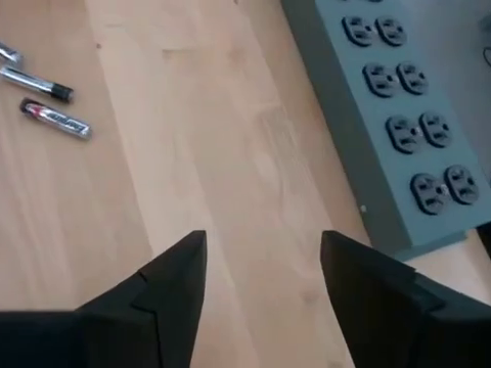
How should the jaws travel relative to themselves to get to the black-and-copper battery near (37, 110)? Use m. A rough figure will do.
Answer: 0.13 to the left / 0.03 up / 0.12 forward
